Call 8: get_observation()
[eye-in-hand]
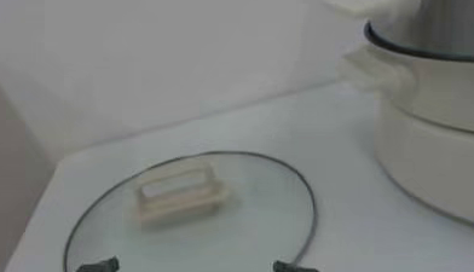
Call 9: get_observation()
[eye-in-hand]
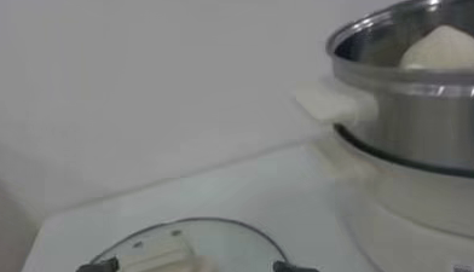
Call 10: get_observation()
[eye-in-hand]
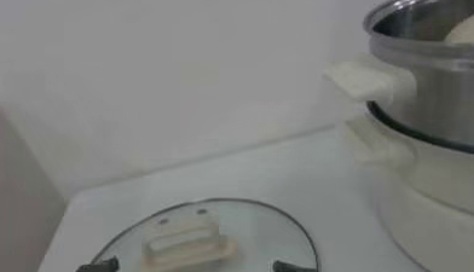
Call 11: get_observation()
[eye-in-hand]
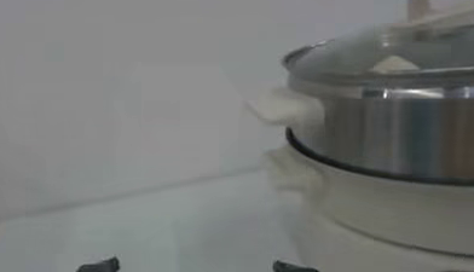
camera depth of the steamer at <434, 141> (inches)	11
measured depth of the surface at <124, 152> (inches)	25
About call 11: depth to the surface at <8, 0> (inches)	22
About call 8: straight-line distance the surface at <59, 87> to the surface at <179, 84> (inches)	8
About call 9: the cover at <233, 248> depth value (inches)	19
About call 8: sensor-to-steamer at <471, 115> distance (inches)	12
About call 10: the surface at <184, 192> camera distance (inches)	24
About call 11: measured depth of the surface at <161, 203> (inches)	24
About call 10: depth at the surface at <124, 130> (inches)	26
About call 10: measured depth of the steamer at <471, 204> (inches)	13
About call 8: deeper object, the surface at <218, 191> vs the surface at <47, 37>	surface at <47, 37>
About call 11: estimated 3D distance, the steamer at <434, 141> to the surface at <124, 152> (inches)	19
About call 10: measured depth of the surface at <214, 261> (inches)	18
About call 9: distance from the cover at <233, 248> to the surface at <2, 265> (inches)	19
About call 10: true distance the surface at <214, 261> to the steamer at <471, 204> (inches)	10
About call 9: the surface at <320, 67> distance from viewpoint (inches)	26
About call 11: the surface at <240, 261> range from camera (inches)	18
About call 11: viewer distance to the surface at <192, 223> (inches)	22
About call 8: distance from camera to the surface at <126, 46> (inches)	25
